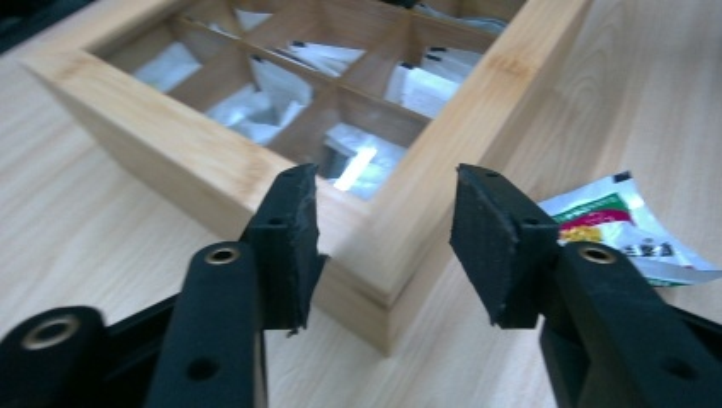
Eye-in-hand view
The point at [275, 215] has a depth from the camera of 8.2 cm.
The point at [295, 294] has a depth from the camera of 8.2 cm.
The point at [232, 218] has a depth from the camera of 15.8 cm.
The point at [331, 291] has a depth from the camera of 14.8 cm.
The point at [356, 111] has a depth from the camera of 18.2 cm.
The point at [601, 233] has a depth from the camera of 19.5 cm.
